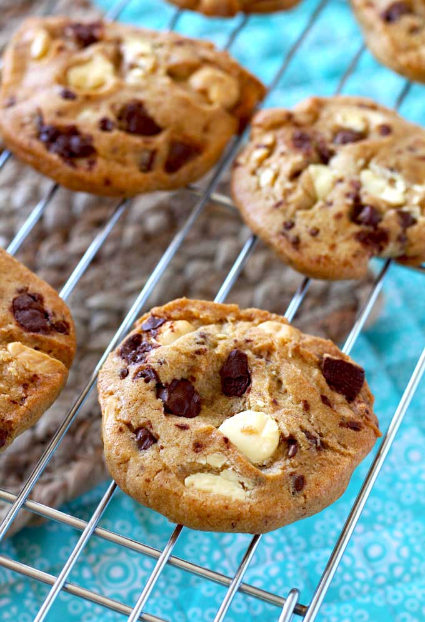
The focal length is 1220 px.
Please check if the cookie @ (233, 418)'s width goes beyond 100 millimeters. Answer in JSON.
Answer: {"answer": false}
Distance of the chocolate chip @ (65, 140) from the lens (millimetres)? Answer in JSON.
Answer: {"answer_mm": 382}
Longest visible extent of the white chocolate chunk @ (215, 485) (millimetres)? Answer in JSON.
Answer: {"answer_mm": 16}
what length is the chocolate chip @ (65, 140)
(in millimetres) Answer in JSON.
Answer: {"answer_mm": 20}
Calculate the distance from the cookie @ (233, 418) to the white chocolate chunk @ (215, 485). (in millimetres) Answer in JSON.
Answer: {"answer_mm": 19}
Need depth of the dark chocolate chunk @ (235, 374) from the camera. (in millimetres) Answer in JSON.
Answer: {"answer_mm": 330}
How far should the jaws open to grab the dark chocolate chunk @ (235, 374) (millimetres)? Answer in JSON.
Answer: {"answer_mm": 8}
